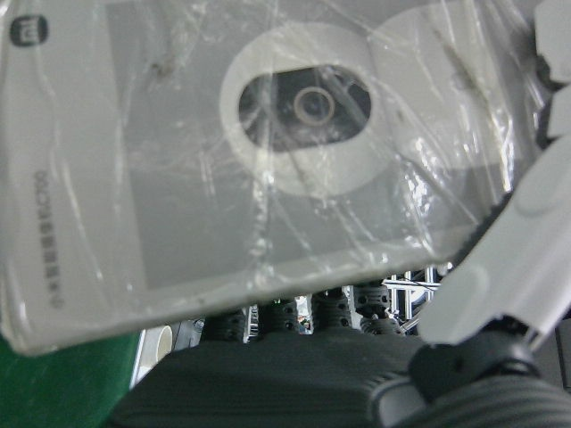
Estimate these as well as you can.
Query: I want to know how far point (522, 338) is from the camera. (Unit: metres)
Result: 0.072
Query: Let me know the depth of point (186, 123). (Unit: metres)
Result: 0.096
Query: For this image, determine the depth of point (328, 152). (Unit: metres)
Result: 0.100
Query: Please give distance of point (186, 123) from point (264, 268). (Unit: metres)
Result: 0.038
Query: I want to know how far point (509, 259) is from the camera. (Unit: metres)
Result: 0.076
